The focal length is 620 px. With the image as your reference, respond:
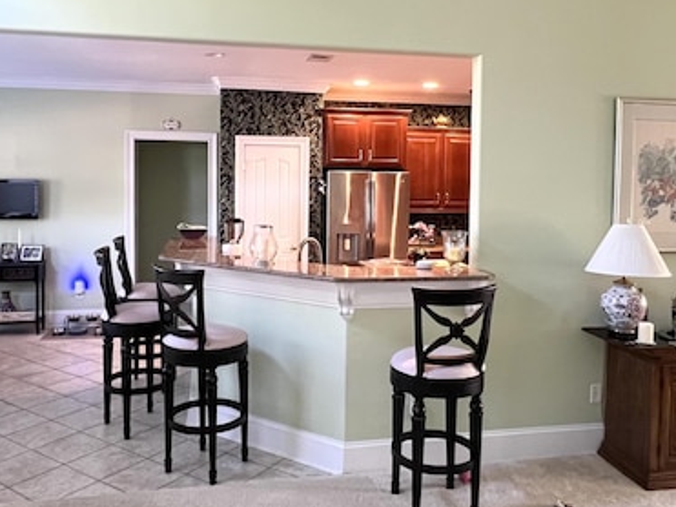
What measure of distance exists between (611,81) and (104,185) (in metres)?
5.44

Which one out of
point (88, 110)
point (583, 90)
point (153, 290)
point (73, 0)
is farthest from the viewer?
point (88, 110)

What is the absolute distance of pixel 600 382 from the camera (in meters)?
3.71

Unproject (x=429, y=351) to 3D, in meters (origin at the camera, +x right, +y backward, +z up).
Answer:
(0.41, -2.84, -0.43)

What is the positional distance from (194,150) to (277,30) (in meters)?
5.57

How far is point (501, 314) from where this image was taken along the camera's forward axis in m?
3.53

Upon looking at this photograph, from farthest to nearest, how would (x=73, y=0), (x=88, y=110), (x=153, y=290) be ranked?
(x=88, y=110) > (x=153, y=290) > (x=73, y=0)

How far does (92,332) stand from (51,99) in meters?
2.58

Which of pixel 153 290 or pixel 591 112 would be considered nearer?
pixel 591 112

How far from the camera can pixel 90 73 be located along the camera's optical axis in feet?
20.7

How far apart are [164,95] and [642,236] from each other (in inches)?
212

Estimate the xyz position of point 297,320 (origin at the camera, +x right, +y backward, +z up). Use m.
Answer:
(-0.23, -3.56, -0.37)

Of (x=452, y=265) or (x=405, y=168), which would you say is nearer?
(x=452, y=265)

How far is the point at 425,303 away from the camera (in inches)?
108

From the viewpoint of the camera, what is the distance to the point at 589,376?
3.69 metres

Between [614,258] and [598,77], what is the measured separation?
106 cm

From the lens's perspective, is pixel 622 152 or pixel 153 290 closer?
pixel 622 152

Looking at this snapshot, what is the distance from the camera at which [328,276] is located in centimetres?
326

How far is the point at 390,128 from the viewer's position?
283 inches

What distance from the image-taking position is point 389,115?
23.5 ft

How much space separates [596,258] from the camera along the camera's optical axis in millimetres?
3285

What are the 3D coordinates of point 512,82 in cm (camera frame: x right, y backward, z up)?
(97, -339, 95)

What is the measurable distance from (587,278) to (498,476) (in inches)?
47.5
